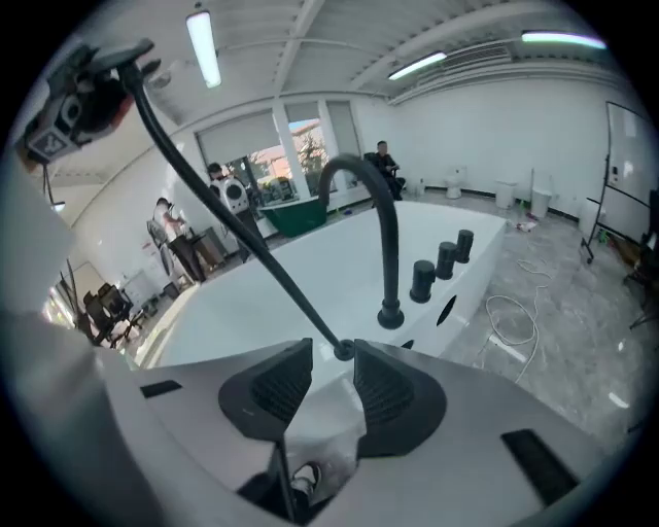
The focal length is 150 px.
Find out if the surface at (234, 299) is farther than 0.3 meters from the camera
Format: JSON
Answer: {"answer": true}
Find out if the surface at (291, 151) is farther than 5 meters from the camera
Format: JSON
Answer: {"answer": false}
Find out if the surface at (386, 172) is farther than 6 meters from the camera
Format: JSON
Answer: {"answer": false}
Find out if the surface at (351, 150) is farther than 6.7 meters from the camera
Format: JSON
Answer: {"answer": false}
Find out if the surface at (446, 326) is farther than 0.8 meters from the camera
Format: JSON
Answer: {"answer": false}
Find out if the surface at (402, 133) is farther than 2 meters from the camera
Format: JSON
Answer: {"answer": true}
